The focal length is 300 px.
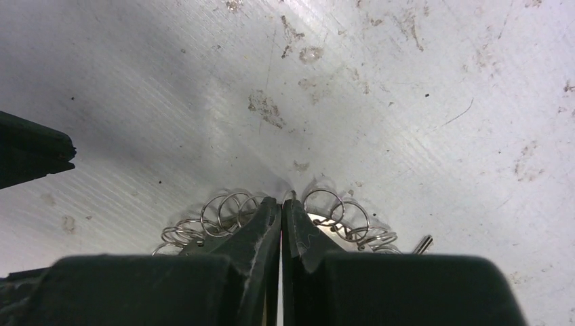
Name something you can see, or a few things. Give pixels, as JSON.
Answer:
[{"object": "keyring", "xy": [224, 210]}]

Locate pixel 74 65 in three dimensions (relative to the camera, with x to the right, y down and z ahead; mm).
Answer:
(-92, -42, 127)

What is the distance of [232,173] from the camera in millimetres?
153

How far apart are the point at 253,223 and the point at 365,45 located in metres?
0.094

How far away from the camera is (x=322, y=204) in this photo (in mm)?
165

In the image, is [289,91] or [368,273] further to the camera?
[289,91]

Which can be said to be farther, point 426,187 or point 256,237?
point 426,187

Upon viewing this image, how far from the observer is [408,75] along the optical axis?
14.1 centimetres

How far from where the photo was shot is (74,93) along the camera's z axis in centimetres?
13.2

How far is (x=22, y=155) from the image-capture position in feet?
0.327

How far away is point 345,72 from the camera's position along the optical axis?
0.138m

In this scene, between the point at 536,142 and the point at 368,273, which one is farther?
the point at 536,142

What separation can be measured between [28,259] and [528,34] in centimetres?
28.5

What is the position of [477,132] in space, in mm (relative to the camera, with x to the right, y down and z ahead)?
(102, -16, 156)

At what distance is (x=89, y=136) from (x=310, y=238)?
0.119m

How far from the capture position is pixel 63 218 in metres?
0.155

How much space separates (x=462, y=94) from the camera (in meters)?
0.147

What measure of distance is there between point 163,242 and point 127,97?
0.268 ft
